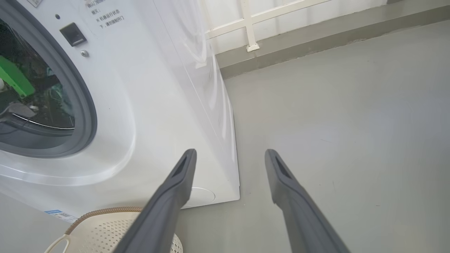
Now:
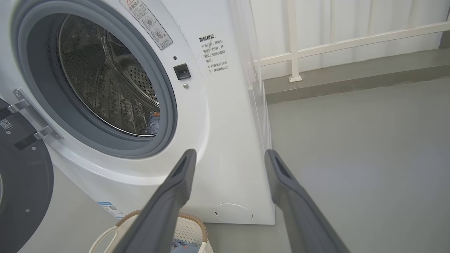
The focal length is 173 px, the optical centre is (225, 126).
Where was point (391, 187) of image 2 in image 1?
[348, 143]
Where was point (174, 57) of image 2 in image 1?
[56, 16]
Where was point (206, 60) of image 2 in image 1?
[92, 11]
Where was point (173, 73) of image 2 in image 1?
[62, 39]
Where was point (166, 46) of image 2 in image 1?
[40, 2]
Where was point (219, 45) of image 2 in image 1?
out of view
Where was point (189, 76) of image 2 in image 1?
[84, 40]
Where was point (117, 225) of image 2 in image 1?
[67, 233]
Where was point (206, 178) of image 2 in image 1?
[150, 166]
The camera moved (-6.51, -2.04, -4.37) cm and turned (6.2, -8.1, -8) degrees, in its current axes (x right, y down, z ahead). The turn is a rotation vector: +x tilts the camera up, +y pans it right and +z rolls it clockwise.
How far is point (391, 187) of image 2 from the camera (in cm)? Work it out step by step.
Same point in image 1: (348, 143)
Lens distortion: too large to triangulate
Depth ≈ 45.6 cm
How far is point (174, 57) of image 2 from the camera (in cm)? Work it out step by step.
Same point in image 1: (56, 16)
Lens distortion: too large to triangulate
Depth ≈ 25.3 cm
